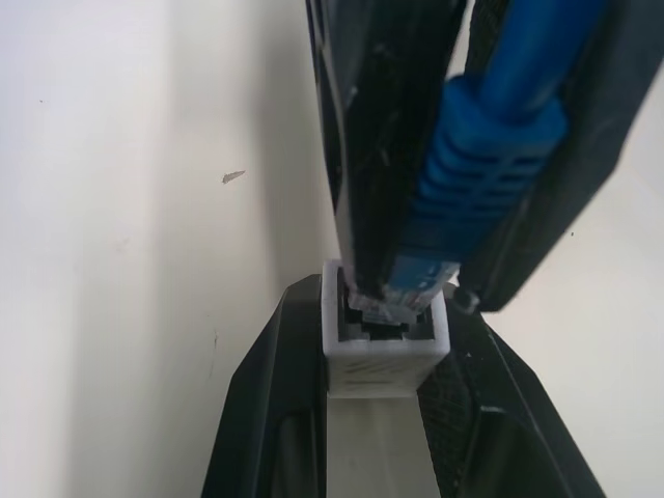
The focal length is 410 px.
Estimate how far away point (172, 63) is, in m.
0.14
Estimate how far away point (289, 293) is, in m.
0.08
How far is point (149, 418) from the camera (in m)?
0.10
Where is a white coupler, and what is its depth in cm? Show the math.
Location: (384, 349)
Endpoints: (322, 329), (447, 329)
Span in the image = 447 - 322 = 125 px
Physical span ~ 2.1 cm
Depth = focal length * physical span / span in the image = 410 * 2.1 / 125 = 6.9 cm
